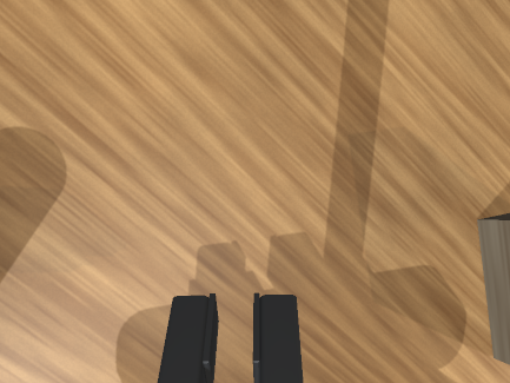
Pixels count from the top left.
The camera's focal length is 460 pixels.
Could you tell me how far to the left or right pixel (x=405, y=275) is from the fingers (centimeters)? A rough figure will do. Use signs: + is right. +7
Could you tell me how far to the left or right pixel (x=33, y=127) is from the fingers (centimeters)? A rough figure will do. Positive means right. -7
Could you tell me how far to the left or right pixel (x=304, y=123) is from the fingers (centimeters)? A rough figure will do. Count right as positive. +3
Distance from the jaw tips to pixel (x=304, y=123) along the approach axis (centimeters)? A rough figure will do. 7
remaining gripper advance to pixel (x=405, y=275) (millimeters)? 39
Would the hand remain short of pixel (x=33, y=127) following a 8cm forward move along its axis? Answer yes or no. No.
